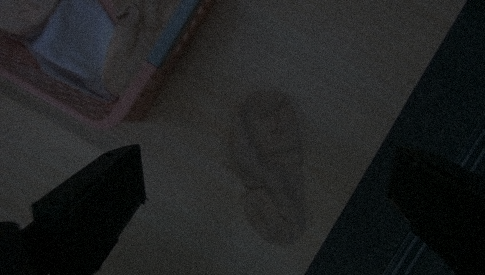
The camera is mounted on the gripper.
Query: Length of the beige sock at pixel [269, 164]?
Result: roughly 6.7 in
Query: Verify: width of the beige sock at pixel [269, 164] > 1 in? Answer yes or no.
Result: yes
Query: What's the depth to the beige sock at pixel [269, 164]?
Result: roughly 10.9 in
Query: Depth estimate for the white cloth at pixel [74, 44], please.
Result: roughly 9.7 in
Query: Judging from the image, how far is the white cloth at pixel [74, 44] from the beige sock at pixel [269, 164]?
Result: roughly 9.2 in
